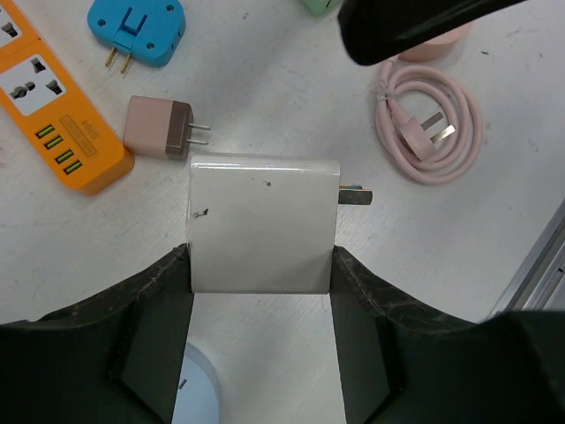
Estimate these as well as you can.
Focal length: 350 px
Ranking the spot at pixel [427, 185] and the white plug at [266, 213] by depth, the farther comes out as the spot at pixel [427, 185].
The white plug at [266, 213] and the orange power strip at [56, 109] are 20.2cm apart.
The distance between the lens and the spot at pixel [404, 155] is 30.1cm.
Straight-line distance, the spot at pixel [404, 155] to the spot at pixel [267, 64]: 14.3cm.
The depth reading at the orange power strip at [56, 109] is 24.1cm.
